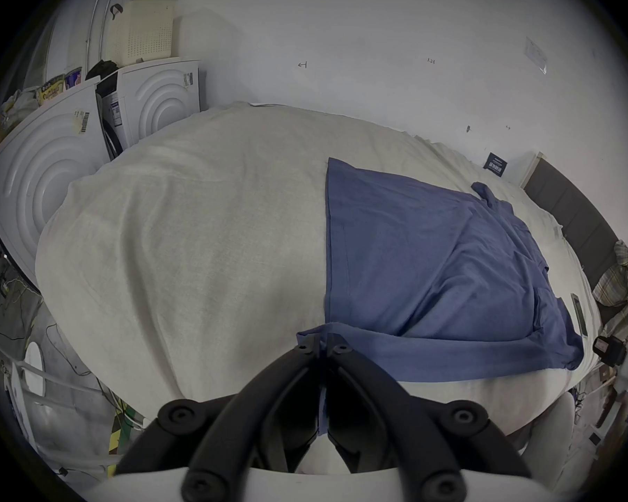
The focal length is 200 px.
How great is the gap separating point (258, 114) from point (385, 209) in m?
0.682

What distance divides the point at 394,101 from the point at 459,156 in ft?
1.458

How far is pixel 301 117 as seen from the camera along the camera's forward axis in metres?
0.669

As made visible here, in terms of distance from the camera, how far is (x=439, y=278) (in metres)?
0.225

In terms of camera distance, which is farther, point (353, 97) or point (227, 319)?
point (353, 97)

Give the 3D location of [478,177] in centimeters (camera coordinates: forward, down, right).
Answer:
(58.8, -29.7, 66.6)

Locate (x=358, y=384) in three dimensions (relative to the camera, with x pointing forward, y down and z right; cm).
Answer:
(6.1, 4.9, 1.6)

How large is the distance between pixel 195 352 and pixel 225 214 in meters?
0.183

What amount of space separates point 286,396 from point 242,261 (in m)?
0.174

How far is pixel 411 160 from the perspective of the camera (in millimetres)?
507

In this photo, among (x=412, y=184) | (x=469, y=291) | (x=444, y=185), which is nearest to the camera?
(x=469, y=291)

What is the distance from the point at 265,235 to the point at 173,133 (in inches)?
24.14

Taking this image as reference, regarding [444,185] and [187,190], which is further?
[444,185]

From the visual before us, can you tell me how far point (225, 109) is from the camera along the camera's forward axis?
28.39 inches

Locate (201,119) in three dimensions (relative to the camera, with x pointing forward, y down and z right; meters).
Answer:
(0.591, -0.516, -0.453)

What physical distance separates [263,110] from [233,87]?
459mm

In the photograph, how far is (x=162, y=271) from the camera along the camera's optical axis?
187 mm

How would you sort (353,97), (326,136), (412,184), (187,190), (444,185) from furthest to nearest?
(353,97) > (326,136) > (444,185) > (412,184) > (187,190)

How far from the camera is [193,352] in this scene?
0.144 metres

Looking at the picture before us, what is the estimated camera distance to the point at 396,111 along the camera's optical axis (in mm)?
831

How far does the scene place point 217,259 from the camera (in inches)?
8.27

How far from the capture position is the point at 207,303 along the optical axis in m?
0.176

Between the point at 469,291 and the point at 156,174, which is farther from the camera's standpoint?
the point at 156,174
